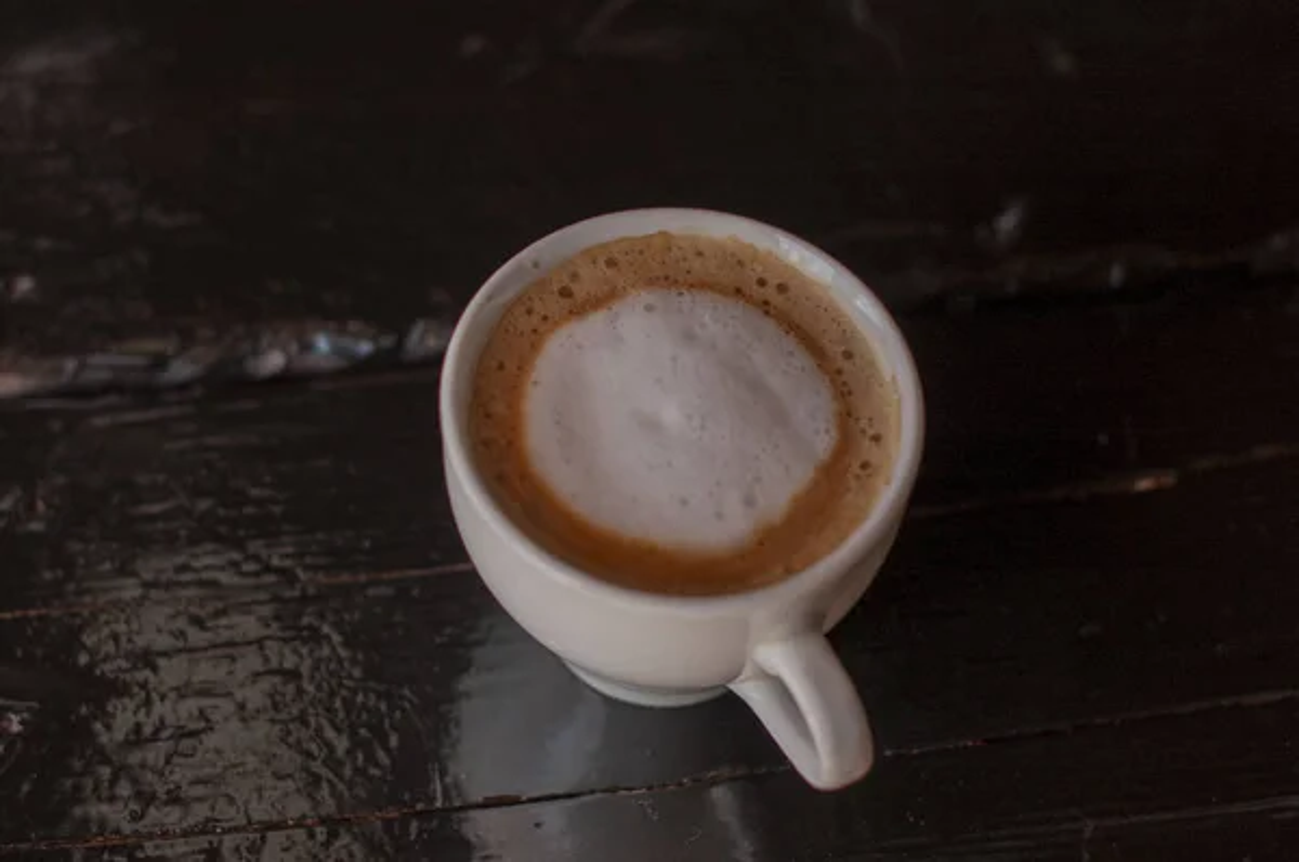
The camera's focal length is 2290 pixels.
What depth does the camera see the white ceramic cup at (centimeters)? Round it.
42 centimetres
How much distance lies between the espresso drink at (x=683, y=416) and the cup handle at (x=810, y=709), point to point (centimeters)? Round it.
6 centimetres
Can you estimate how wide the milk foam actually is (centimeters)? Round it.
6 centimetres
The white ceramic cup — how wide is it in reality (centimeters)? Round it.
8 centimetres
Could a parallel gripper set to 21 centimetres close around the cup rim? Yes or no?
yes
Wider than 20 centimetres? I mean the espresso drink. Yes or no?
no
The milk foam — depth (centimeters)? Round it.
43 centimetres
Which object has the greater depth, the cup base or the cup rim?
the cup base
